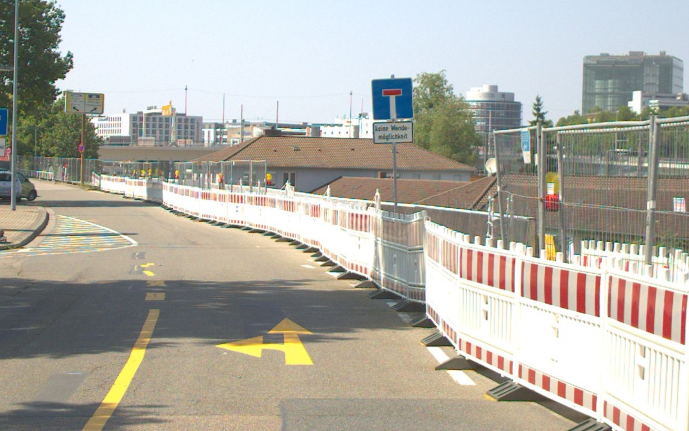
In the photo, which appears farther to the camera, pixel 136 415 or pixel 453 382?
pixel 453 382

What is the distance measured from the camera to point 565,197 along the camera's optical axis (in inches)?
626

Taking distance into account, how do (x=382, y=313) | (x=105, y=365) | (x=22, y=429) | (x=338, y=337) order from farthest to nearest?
(x=382, y=313) → (x=338, y=337) → (x=105, y=365) → (x=22, y=429)

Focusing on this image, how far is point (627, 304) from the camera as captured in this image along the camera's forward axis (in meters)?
11.3

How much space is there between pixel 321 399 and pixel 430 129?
553 inches

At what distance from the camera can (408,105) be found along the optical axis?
2785cm

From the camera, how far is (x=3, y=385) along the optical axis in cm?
1489

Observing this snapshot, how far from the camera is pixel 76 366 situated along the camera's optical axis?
16.3 m

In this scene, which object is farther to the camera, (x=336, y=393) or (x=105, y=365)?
(x=105, y=365)

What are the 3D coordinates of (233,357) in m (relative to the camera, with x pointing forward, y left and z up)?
(16.89, 0.98, -1.24)

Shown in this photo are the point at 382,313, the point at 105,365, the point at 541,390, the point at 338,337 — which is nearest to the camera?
the point at 541,390

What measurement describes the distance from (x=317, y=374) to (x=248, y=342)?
2.71m

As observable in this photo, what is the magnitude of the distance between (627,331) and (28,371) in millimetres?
6105

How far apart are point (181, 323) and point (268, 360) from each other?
406cm

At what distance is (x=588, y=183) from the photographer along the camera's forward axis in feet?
50.0

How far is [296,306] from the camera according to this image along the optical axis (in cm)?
2292

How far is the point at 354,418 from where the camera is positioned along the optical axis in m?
12.8

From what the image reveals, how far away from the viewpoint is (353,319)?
20.9 meters

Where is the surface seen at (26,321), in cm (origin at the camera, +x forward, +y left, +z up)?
(2095, 350, -115)

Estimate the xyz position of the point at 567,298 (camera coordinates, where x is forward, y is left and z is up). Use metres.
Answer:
(12.75, -1.47, -0.55)

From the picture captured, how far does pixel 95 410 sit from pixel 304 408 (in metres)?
1.44

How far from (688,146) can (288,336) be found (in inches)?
282

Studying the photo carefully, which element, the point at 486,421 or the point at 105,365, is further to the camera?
the point at 105,365
